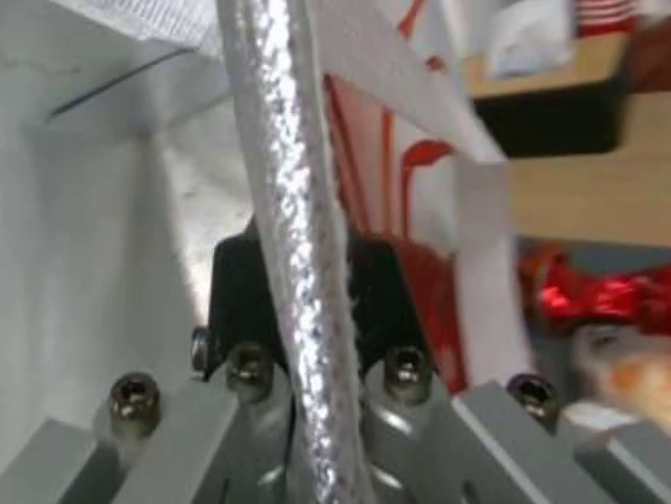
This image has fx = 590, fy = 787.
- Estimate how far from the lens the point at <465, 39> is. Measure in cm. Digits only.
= 83.6
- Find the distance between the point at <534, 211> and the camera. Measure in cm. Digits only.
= 69.1
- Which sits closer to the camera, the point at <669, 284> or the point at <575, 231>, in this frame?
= point at <669, 284>
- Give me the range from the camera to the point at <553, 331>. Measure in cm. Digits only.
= 54.2
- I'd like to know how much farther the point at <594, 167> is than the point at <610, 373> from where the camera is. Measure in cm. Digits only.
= 23.4
